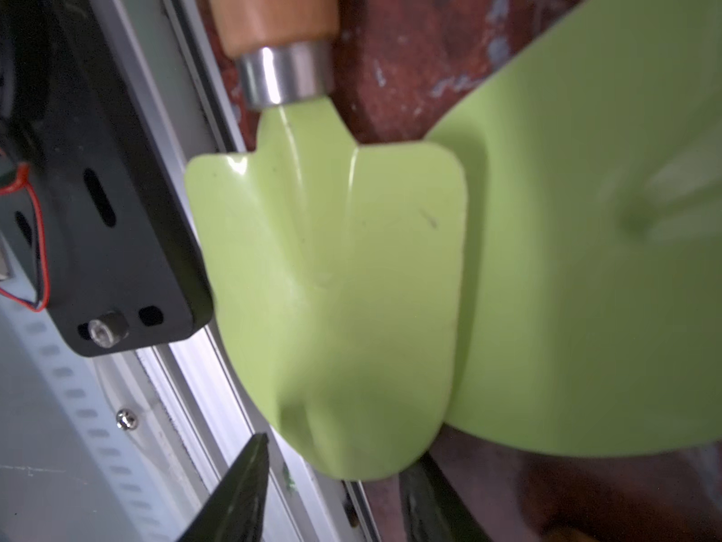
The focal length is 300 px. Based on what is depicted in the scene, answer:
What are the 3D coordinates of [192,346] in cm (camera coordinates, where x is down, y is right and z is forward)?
(2.6, -6.1, 10.4)

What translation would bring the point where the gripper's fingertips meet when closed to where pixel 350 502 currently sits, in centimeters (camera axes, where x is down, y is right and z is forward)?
(3.4, 0.4, 2.5)

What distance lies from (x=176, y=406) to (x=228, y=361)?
0.125 feet

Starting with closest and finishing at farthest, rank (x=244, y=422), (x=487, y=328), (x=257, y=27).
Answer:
(x=257, y=27), (x=487, y=328), (x=244, y=422)

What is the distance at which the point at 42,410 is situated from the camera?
0.148 m

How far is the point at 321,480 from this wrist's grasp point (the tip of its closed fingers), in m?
0.029

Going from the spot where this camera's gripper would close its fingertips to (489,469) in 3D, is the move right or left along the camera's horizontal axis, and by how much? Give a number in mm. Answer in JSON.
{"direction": "right", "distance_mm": 46}

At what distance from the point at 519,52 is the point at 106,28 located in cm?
9.4

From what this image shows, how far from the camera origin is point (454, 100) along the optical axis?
2.57 inches

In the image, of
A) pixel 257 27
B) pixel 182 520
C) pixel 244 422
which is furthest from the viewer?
pixel 182 520

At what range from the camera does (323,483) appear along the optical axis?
0.369 feet

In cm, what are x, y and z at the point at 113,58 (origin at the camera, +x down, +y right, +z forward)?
(-5.0, -6.3, 7.1)

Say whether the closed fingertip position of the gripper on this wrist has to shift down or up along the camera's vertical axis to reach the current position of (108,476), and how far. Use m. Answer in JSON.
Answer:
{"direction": "down", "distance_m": 0.053}

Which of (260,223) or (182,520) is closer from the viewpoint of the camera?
(260,223)

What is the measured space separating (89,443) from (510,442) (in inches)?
7.73

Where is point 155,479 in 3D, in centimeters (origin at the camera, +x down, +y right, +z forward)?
(9.5, -10.1, 13.9)

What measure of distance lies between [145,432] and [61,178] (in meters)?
0.105

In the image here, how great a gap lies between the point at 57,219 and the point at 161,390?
6.8 centimetres

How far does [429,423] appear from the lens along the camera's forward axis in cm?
7.7

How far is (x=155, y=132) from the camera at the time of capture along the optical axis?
0.076 meters

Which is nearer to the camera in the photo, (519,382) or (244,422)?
(519,382)

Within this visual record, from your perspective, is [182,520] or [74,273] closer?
[74,273]

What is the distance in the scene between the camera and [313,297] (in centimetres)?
7.2

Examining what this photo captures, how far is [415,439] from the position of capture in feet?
0.259

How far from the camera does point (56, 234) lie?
0.284ft

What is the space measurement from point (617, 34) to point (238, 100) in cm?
7.5

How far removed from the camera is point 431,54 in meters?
0.064
